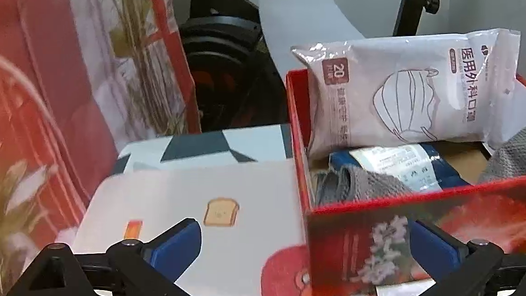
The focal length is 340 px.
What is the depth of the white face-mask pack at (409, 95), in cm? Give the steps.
Physical span ≈ 12.7 cm
Edge pixels: (405, 37), (413, 143)
Span in pixels = √((413 - 405)² + (143 - 37)²) = 106 px
Distance = focal length × physical span / span in pixels = 340 × 12.7 / 106 = 40.7 cm
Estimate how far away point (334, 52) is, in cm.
37.2
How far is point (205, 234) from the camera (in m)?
0.37
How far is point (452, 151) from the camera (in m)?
0.45
